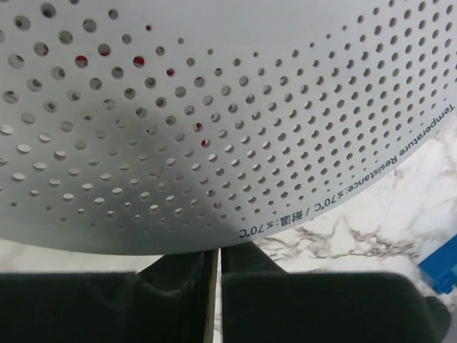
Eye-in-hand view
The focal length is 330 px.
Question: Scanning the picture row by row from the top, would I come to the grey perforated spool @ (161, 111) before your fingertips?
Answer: yes

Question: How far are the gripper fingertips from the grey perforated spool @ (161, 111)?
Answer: about 9.0 centimeters

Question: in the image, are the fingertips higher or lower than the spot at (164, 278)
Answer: higher

